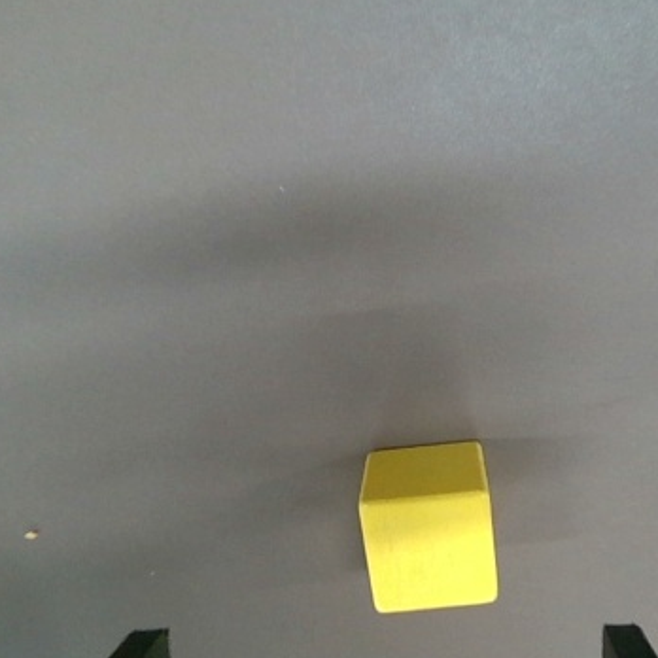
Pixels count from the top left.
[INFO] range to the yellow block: 279 mm
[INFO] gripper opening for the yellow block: 48 mm
